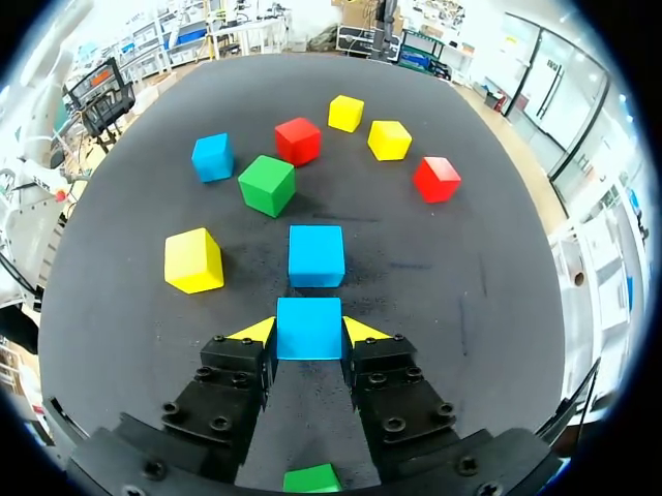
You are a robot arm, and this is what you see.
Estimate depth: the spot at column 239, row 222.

16.0 cm.

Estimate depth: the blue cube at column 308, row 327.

9.9 cm.

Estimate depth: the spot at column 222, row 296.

13.3 cm.

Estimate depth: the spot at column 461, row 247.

16.1 cm.

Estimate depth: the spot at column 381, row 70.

35.2 cm.

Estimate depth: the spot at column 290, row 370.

11.4 cm.

